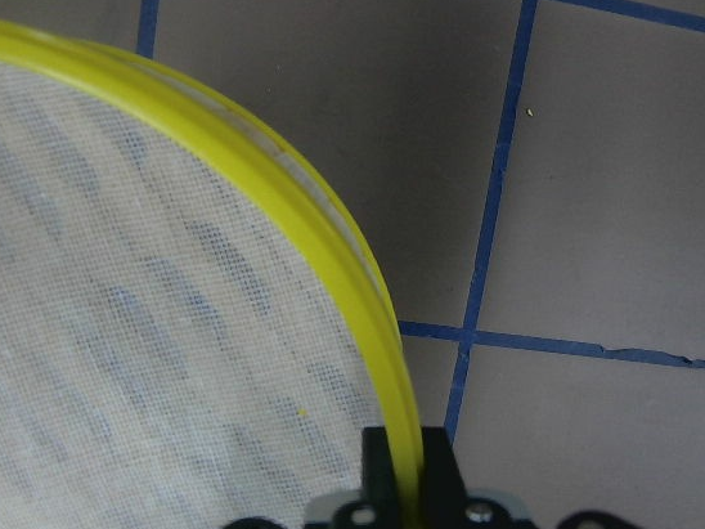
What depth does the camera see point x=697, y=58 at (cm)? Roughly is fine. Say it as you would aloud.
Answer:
forty-one centimetres
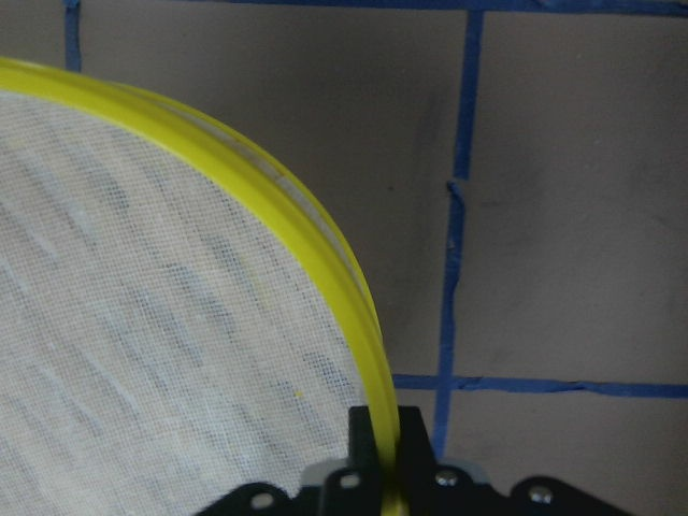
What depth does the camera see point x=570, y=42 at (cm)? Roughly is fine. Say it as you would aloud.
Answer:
thirty centimetres
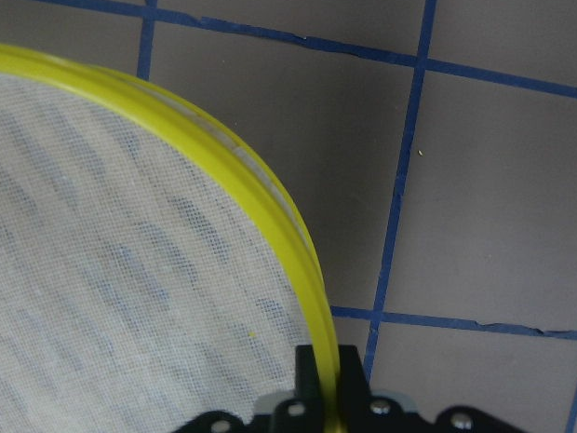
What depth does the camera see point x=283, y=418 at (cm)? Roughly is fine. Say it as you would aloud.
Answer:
eleven centimetres
